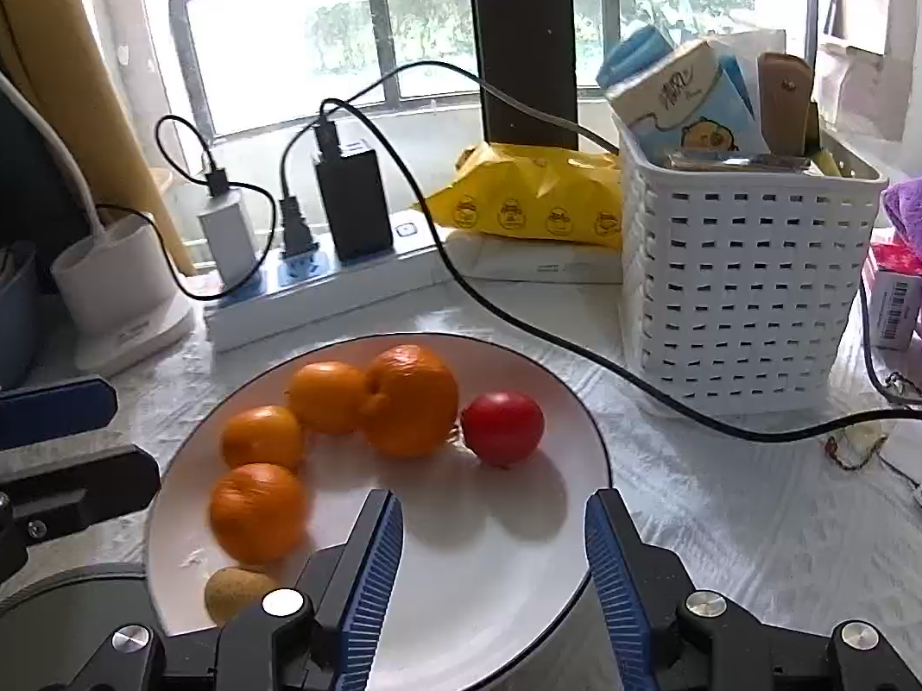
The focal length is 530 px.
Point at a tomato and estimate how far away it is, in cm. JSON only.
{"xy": [502, 427], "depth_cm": 19.1}
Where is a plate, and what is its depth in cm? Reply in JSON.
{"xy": [501, 628], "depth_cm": 15.0}
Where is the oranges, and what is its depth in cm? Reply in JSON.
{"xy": [259, 511], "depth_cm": 16.5}
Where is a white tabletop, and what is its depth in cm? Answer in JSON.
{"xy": [760, 559], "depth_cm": 16.8}
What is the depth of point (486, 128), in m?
0.360
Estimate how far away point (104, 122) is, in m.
0.278
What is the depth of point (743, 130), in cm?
17.1
